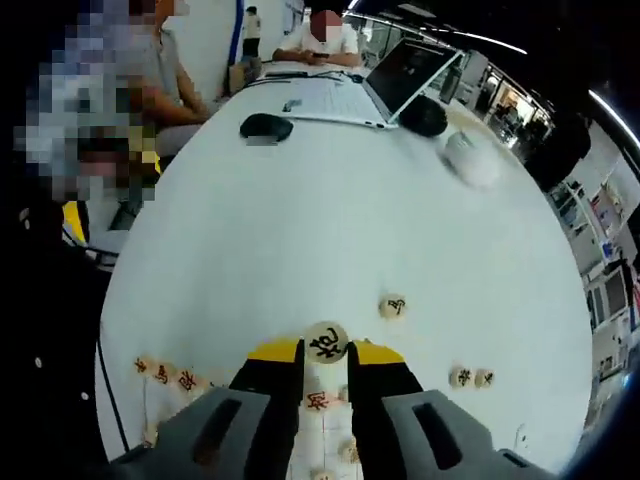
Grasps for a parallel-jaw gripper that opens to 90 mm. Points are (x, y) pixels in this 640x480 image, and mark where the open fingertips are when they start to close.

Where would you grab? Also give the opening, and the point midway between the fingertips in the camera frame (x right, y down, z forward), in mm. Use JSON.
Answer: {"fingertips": [[372, 304], [412, 308]], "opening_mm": 46, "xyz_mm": [69, 66, 200]}

